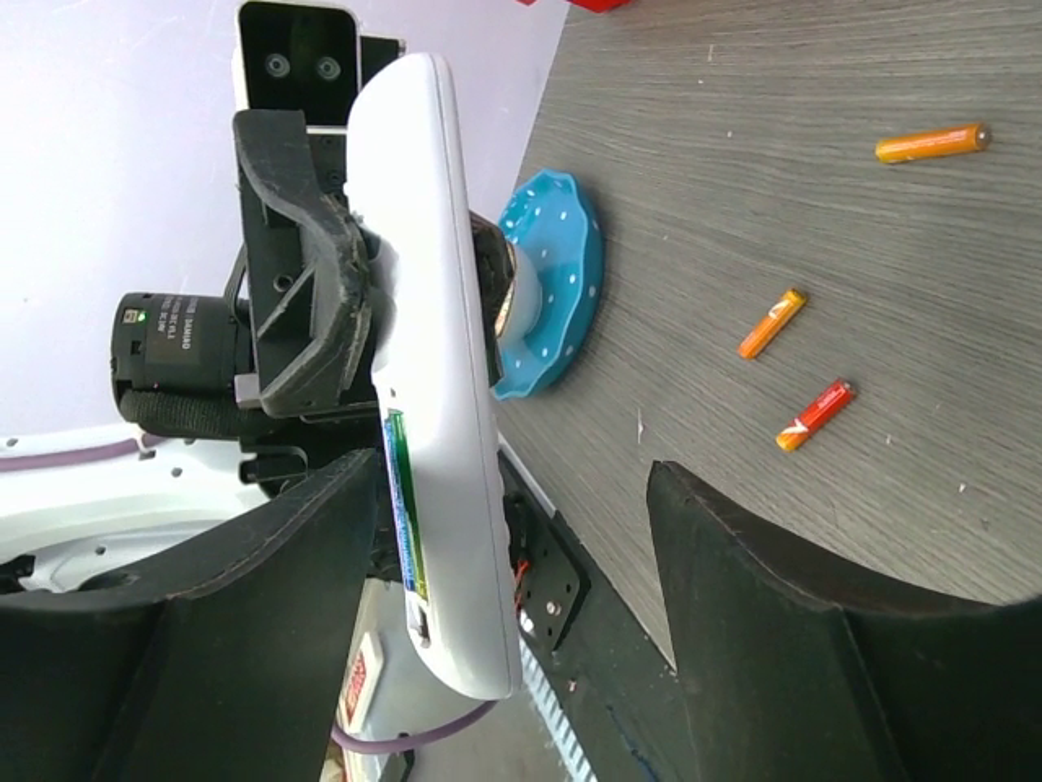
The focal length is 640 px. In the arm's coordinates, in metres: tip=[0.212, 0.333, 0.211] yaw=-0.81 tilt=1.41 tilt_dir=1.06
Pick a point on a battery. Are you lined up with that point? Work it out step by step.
Battery: at (840, 391)
Where the gripper would land, going straight down: (511, 467)
Gap right in the picture ≈ -0.035 m, after correcting for the viewing angle (in raw pixels, the point is right of the landing spot)
Gap up in the picture ≈ 0.064 m
Picture right, in the arm's axes = (cos(yaw), sin(yaw)) = (cos(-0.81), sin(-0.81)) = (0.689, -0.724)
Picture up, in the arm's axes = (-sin(yaw), cos(yaw)) = (0.724, 0.689)
Move = gap right × picture right + gap up × picture up = -0.035 × (0.689, -0.724) + 0.064 × (0.724, 0.689) = (0.022, 0.069) m
Target = tip + move = (0.212, 0.333) + (0.022, 0.069) = (0.234, 0.402) m
Distance to move = √(0.022² + 0.069²) = 0.072 m
Lined up (within 0.02 m)? 0.072 ≥ 0.02, so no
